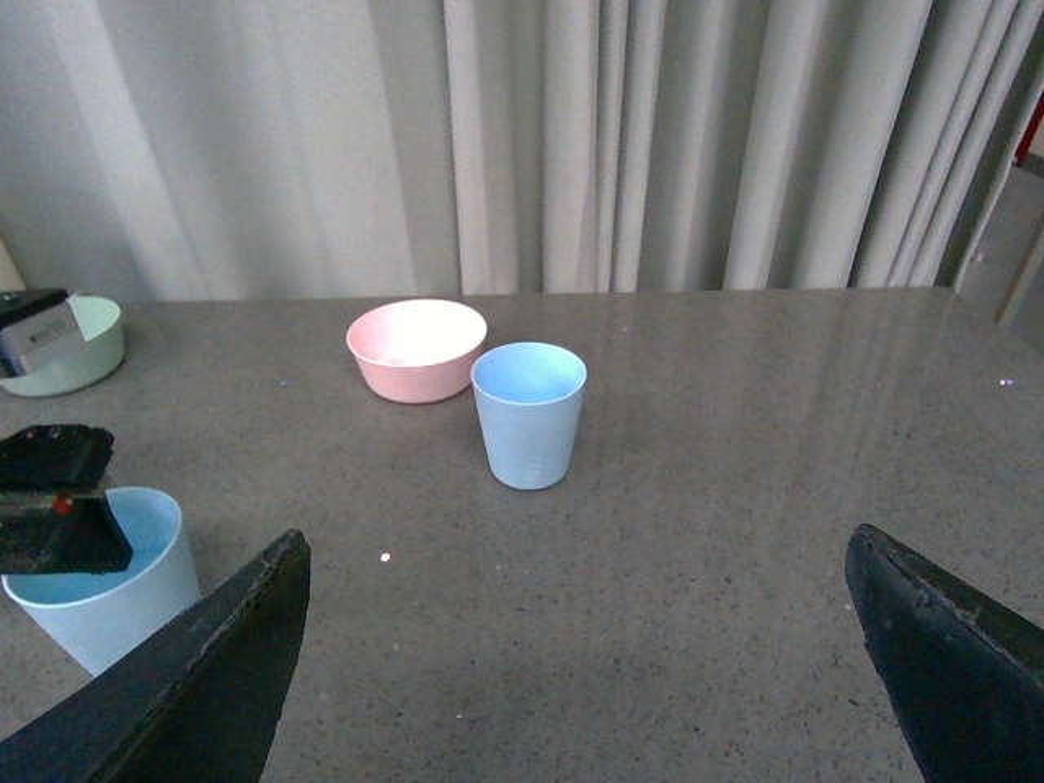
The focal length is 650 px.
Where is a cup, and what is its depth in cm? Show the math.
Pixel: (527, 384)
Endpoints: (529, 343), (529, 488)
Span in the image = 488 - 343 = 145 px
Physical span ≈ 10.3 cm
Depth = focal length × physical span / span in the image = 650 × 10.3 / 145 = 46.2 cm
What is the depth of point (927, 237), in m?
0.693
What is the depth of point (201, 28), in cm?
58.3
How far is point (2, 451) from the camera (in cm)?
26.5
